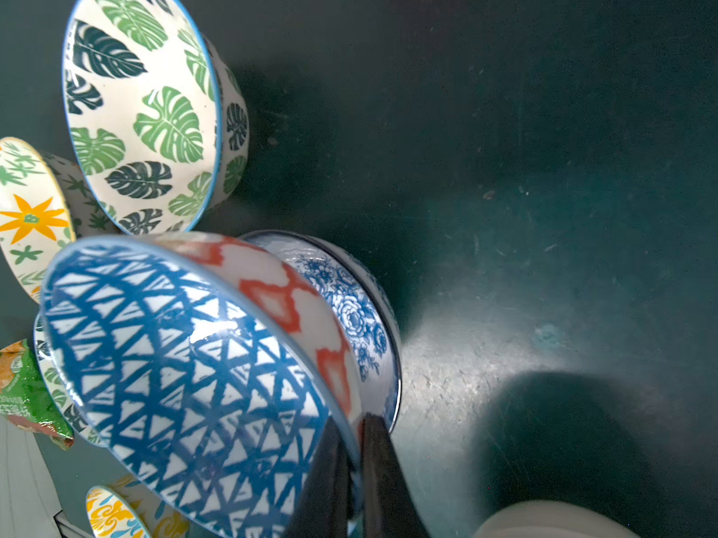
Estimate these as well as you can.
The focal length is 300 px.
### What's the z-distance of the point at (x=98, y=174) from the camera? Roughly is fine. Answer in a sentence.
Its depth is about 7 in.

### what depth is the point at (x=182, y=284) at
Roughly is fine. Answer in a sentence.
The camera is 5 in from the point at (x=182, y=284).

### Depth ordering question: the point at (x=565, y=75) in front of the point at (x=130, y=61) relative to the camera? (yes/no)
yes

